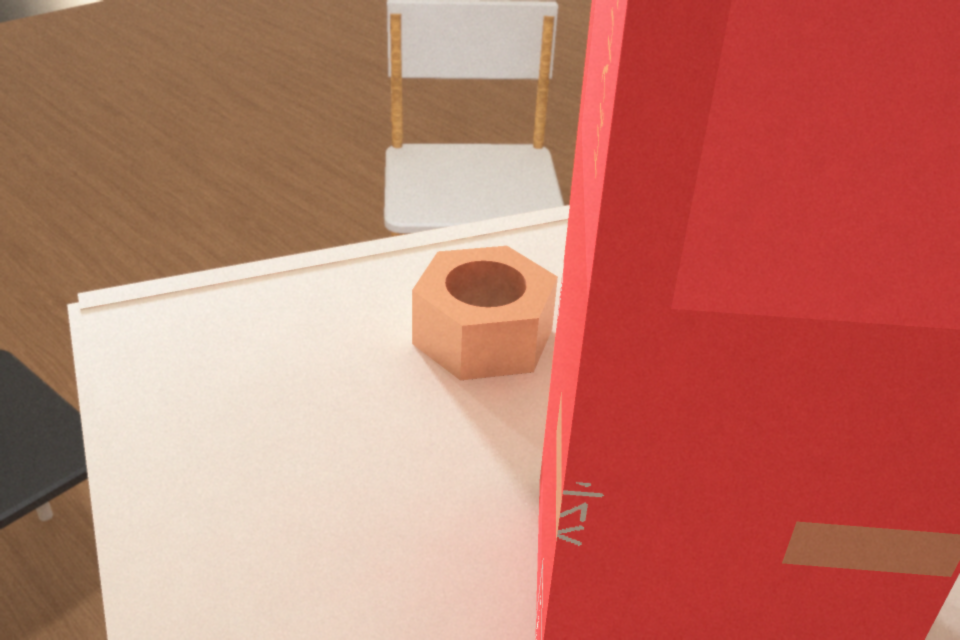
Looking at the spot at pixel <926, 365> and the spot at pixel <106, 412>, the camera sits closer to the spot at pixel <926, 365>.
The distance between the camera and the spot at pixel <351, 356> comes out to 11.4 inches.
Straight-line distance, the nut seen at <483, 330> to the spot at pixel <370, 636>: 3.7 inches.
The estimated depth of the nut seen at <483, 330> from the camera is 10.7 inches.
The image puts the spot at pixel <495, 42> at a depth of 95.6 inches.
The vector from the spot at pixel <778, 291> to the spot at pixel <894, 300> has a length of 0.6 inches.
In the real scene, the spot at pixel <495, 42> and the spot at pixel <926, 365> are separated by 94.4 inches, point to point.
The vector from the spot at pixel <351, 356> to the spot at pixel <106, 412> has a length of 2.8 inches.
